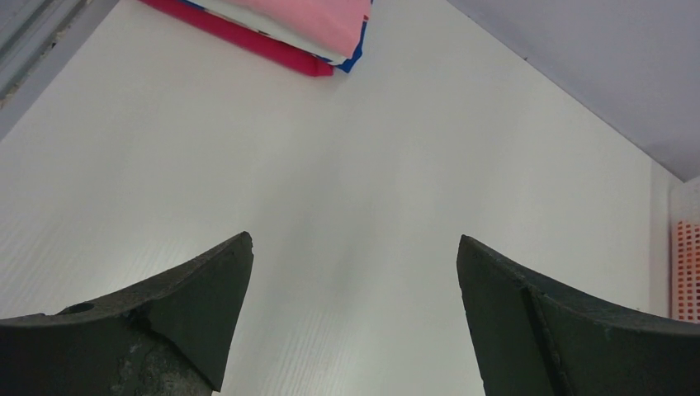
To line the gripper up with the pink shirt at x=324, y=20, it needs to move 1.1 inches to the left.
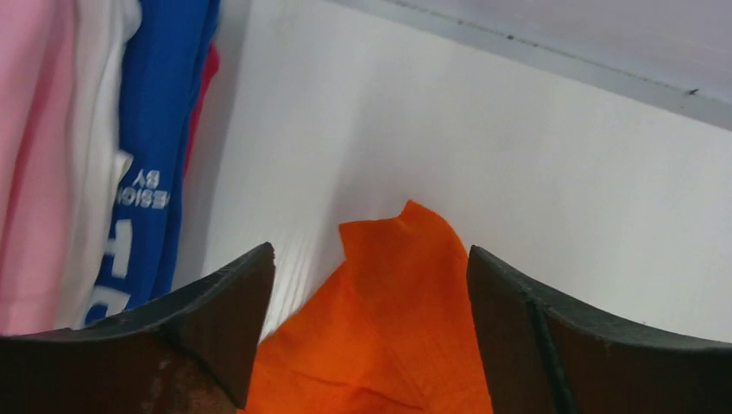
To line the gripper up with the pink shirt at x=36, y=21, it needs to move 4.9 inches to the left.
